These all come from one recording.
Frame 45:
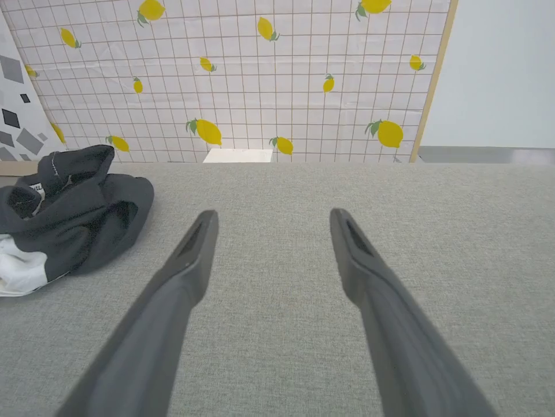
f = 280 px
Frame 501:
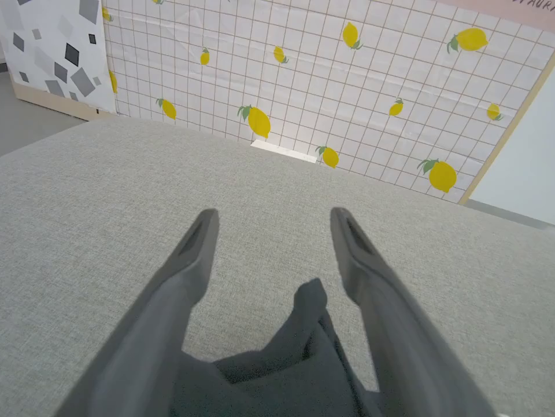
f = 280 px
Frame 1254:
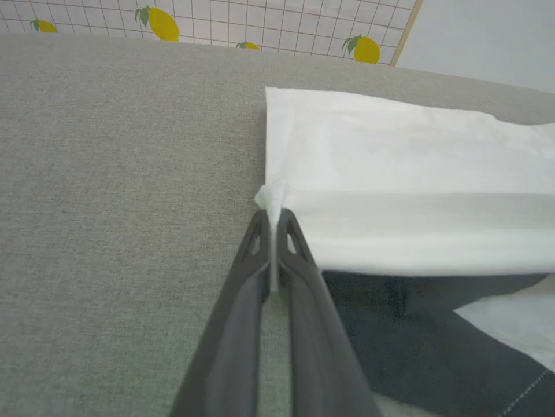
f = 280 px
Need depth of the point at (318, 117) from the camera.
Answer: Roughly 0.231 m
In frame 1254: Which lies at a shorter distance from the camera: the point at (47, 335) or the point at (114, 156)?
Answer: The point at (47, 335)
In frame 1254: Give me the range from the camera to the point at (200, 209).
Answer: Roughly 0.177 m
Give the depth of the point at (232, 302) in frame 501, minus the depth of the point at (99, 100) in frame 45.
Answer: -0.662 m
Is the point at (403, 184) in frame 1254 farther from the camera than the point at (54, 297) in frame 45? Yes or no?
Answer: No
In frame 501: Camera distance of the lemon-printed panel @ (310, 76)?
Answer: Roughly 0.789 m
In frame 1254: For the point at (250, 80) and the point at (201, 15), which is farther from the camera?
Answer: The point at (201, 15)
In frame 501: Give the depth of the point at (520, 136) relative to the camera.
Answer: Roughly 0.878 m
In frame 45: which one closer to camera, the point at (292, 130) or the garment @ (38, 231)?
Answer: The garment @ (38, 231)
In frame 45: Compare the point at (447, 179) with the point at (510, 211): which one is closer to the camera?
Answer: The point at (510, 211)
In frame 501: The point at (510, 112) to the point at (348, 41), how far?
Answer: Roughly 0.440 m
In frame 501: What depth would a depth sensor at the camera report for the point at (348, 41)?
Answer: Roughly 0.721 m
